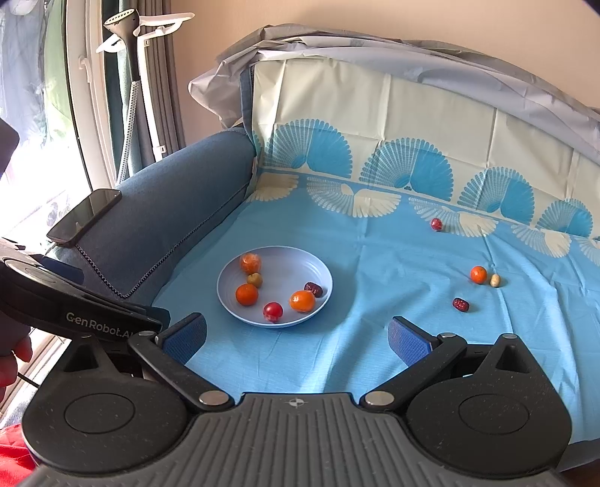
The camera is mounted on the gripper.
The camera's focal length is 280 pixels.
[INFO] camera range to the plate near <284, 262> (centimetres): 54.2
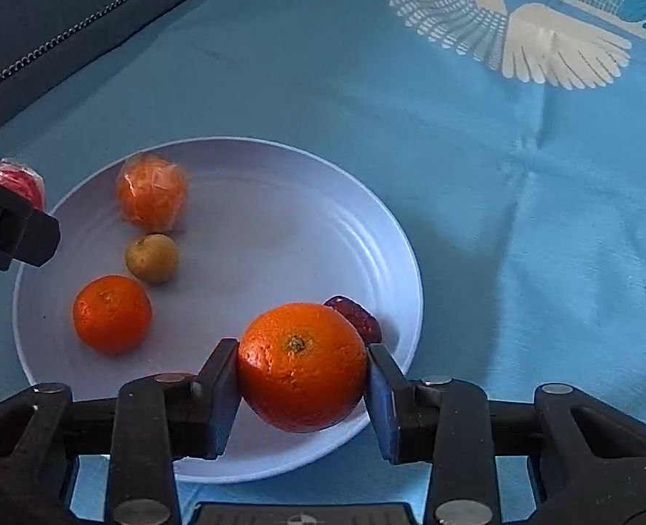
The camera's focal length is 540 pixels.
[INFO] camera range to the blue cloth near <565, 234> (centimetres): 32.4
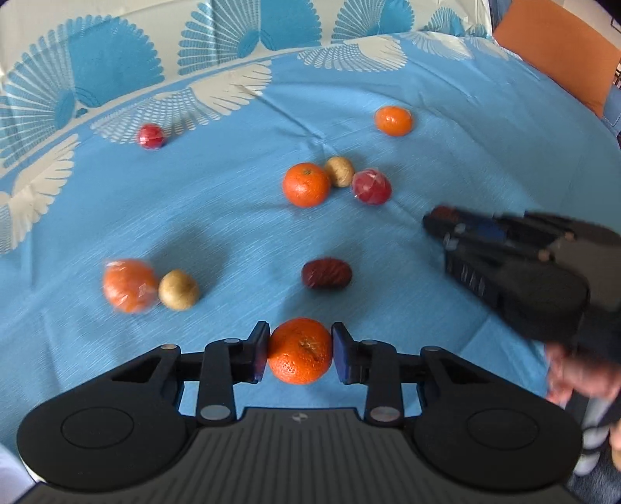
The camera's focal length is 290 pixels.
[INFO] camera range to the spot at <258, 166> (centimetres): 25.0
